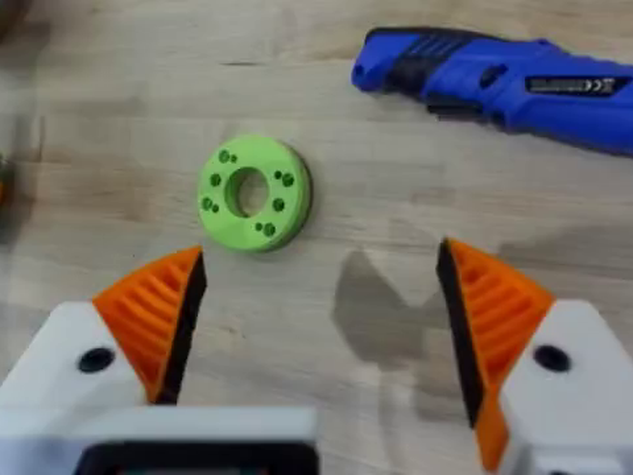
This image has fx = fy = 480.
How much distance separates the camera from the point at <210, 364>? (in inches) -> About 15.0 in from the camera.
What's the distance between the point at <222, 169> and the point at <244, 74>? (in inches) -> Straight line: 3.3 in.
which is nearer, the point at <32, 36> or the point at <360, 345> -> The closer one is the point at <360, 345>.
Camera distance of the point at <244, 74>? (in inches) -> It's roughly 15.2 in from the lens.
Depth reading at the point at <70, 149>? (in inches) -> 17.6 in or so.
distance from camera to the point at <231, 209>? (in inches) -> Its depth is about 14.3 in.
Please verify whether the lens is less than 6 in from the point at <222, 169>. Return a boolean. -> False
